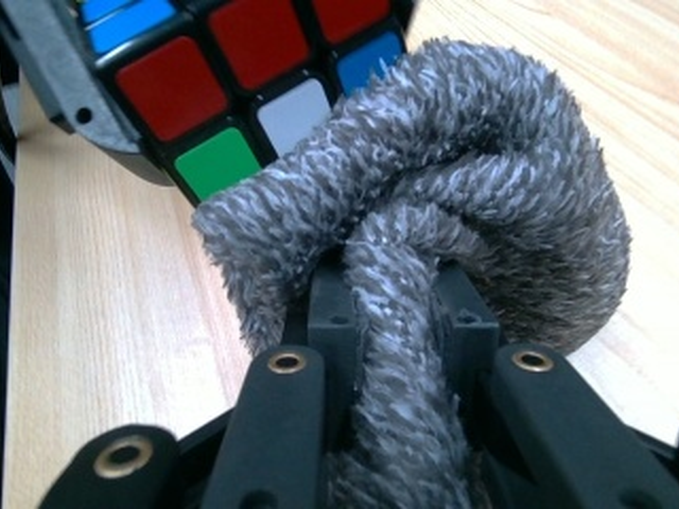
Prompt: Length of the straight line joining the bunched cloth near 448,223 and pixel 639,240?
Response: roughly 0.16 meters

Prompt: What's the camera depth reading for pixel 18,266?
Response: roughly 0.23 meters

Prompt: The bunched cloth near 448,223: more than 0.04 meters from the lens or not?
Response: yes

